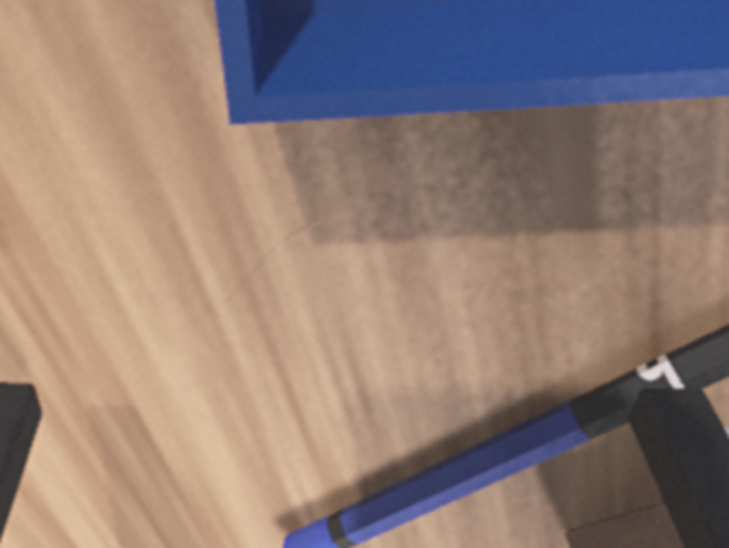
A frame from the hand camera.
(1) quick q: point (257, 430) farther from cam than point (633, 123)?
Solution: Yes.
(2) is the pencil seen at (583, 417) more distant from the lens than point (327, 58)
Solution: Yes.
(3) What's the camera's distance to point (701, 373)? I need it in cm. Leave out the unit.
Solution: 14.6
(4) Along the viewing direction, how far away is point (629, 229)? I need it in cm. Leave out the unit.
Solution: 13.5
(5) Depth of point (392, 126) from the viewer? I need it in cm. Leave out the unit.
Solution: 12.0
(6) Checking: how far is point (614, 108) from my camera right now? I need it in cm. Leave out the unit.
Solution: 12.1
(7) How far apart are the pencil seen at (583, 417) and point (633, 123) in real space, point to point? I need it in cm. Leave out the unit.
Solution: 5.9
